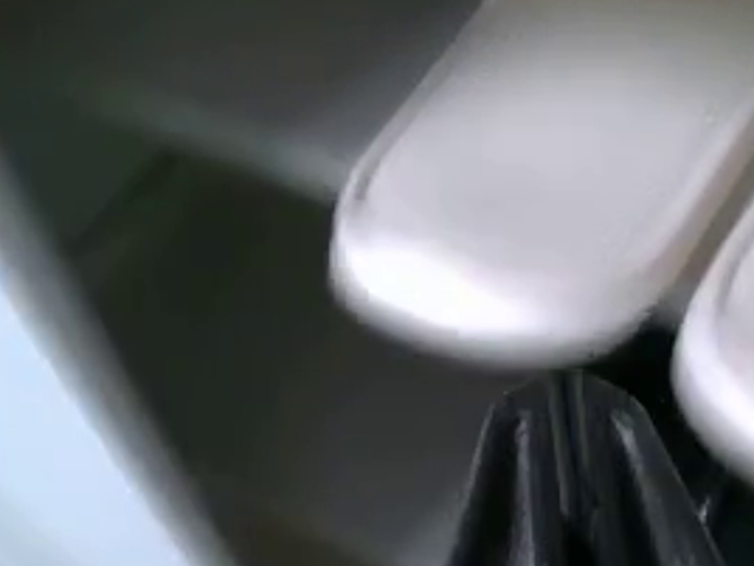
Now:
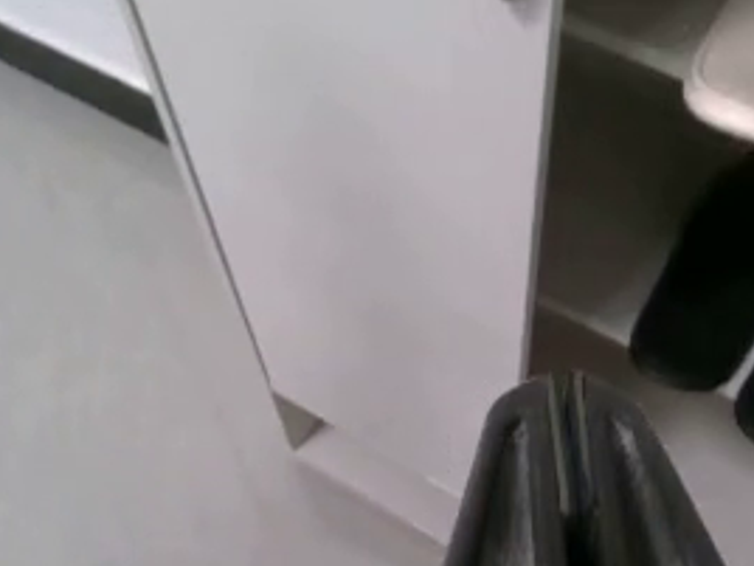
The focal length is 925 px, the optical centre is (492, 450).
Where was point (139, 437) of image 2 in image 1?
out of view
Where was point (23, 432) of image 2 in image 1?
out of view
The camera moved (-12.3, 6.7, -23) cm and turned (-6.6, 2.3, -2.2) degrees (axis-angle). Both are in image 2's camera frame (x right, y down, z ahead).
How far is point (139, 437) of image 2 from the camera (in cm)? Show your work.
Same point in image 1: out of view, so can't triangulate
Depth by eye ≈ 106.8 cm
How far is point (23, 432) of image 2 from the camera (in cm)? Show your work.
Same point in image 1: out of view, so can't triangulate
Depth by eye ≈ 108.3 cm
